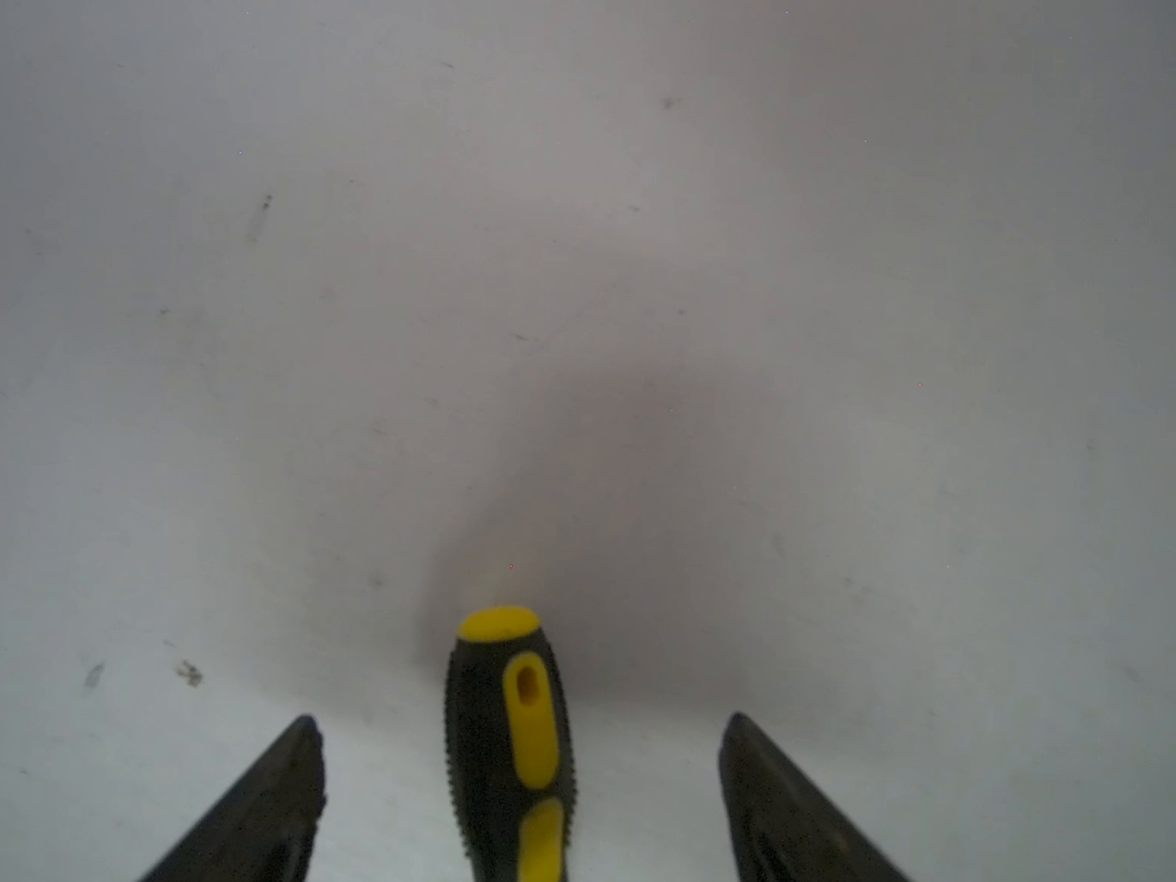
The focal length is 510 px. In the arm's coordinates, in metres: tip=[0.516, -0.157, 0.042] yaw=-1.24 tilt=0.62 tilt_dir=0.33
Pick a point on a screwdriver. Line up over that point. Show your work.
Screwdriver: pixel (507, 730)
Going straight down, the gripper lands at: (511, 727)
Offset right in the picture ≈ -0.001 m
Offset up in the picture ≈ 0.000 m
Picture right, in the arm's axes = (cos(yaw), sin(yaw)) = (cos(-1.24), sin(-1.24)) = (0.325, -0.946)
Picture up, in the arm's axes = (-sin(yaw), cos(yaw)) = (0.946, 0.325)
Move = offset right × picture right + offset up × picture up = -0.001 × (0.325, -0.946) + 0.000 × (0.946, 0.325) = (0.000, 0.001) m
Target = tip + move = (0.516, -0.157) + (0.000, 0.001) = (0.516, -0.156) m
Length of the move = √(0.000² + 0.001²) = 0.001 m
Lined up already (within 0.02 m)? 0.001 < 0.02, so yes
